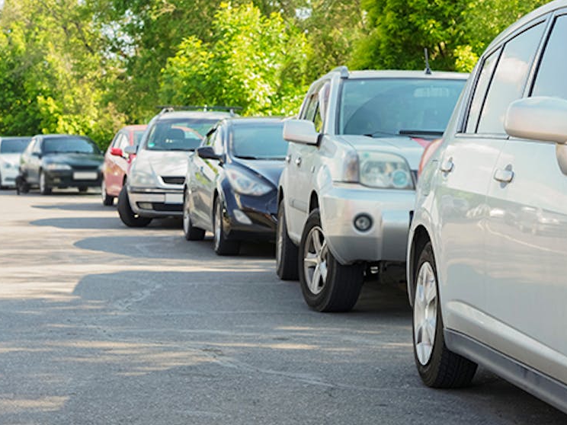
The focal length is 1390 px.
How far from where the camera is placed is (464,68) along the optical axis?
2604cm

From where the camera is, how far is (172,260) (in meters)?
14.6

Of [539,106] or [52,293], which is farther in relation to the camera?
[52,293]

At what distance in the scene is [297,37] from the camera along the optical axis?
33243mm

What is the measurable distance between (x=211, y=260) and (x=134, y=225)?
616 centimetres

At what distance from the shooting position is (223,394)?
22.0 ft

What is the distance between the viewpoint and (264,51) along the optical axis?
1169 inches

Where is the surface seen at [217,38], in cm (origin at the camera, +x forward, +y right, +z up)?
(3186, -151, 400)

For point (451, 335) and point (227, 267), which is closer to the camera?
point (451, 335)

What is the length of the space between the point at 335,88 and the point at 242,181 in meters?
4.13

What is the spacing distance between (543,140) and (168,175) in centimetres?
1504

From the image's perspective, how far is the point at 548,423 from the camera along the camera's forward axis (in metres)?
6.03

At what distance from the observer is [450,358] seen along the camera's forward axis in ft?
22.0

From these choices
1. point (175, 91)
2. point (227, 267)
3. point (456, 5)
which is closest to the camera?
point (227, 267)

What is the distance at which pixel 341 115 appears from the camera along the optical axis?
10.6 m

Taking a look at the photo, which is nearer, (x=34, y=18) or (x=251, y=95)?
(x=251, y=95)

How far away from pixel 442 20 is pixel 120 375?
67.8 feet

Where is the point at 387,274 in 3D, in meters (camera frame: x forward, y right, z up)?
(9.58, 0.72, -0.43)

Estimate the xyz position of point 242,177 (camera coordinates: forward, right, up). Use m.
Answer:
(14.89, -0.44, 0.37)

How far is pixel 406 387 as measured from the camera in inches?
272

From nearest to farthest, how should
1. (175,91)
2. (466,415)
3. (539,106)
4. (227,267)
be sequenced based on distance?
(539,106)
(466,415)
(227,267)
(175,91)

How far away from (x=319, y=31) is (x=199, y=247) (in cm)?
2720

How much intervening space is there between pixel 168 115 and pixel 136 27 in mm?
26555
